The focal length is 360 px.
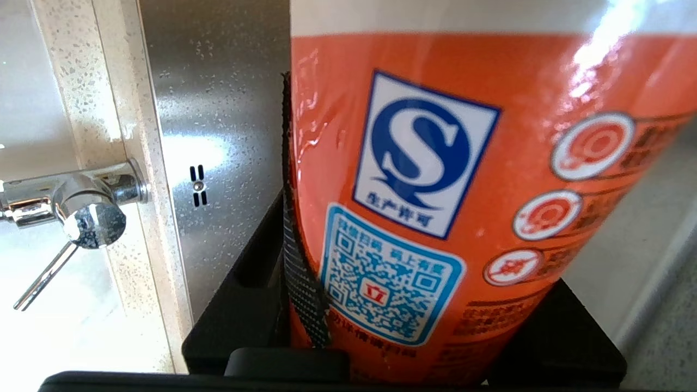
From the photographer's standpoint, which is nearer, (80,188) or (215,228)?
(80,188)

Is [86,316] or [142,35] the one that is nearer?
[142,35]

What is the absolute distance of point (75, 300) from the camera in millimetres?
455

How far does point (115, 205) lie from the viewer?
314 mm

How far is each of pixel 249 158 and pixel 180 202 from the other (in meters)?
0.091

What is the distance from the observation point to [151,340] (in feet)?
1.823

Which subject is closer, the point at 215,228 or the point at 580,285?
the point at 580,285

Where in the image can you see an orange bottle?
(463, 190)

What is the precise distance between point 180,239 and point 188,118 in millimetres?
142

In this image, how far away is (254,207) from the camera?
45.1 cm

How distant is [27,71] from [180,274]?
256 mm

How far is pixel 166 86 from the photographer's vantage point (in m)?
0.333

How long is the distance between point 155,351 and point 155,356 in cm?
1.1

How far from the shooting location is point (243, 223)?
0.451 meters

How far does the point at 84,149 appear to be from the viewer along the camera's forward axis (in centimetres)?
38.5

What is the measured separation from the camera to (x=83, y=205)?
11.65 inches

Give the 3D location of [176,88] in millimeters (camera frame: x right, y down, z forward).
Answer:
(-167, -109, 339)

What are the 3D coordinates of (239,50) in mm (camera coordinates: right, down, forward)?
(-113, -156, 363)
